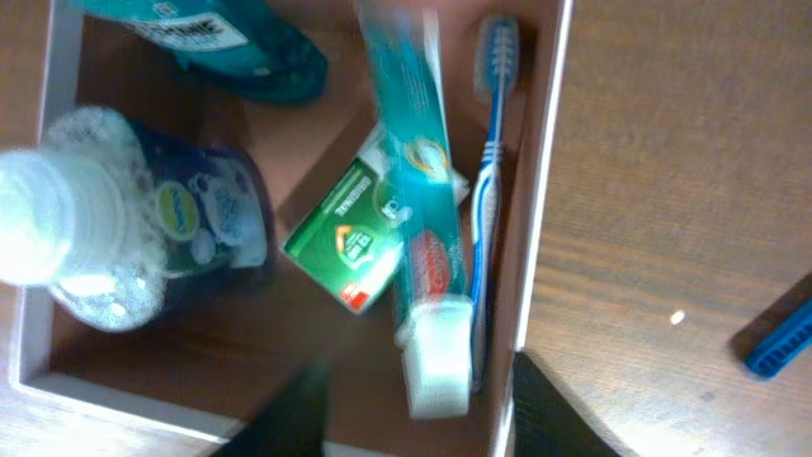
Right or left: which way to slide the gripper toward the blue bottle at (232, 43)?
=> left
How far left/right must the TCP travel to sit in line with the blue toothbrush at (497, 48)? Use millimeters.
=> right 46
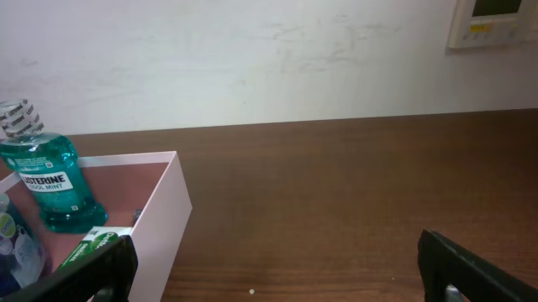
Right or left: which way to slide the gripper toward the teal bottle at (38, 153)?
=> left
